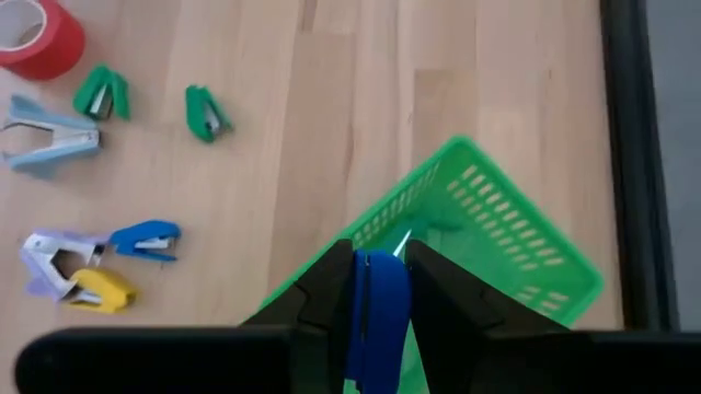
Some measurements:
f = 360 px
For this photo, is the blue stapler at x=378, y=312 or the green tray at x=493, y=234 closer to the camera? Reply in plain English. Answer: Of the green tray at x=493, y=234 and the blue stapler at x=378, y=312, the one nearer the lens is the blue stapler.
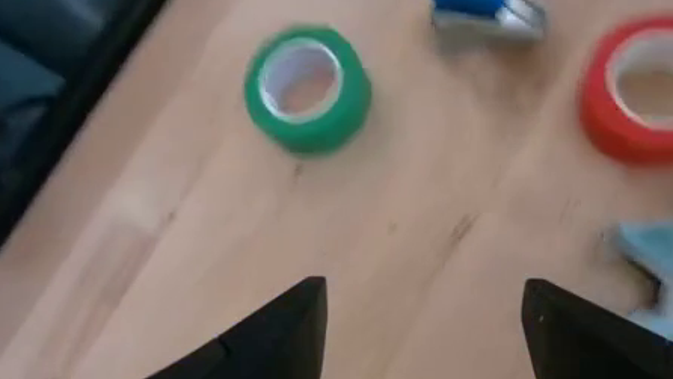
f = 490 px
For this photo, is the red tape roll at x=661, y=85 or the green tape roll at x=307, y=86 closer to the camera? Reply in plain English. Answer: Of the green tape roll at x=307, y=86 and the red tape roll at x=661, y=85, the one nearer the lens is the red tape roll.
